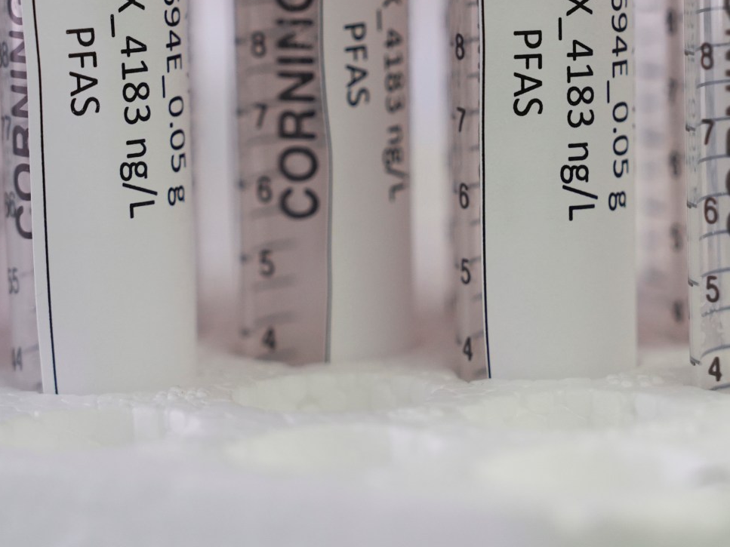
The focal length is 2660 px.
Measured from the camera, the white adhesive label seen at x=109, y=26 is 20.8 cm away.
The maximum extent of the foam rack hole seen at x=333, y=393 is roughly 1.6 cm.
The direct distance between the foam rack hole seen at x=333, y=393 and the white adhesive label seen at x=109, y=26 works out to 3.6 cm.
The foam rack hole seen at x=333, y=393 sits 21.7 cm from the camera.
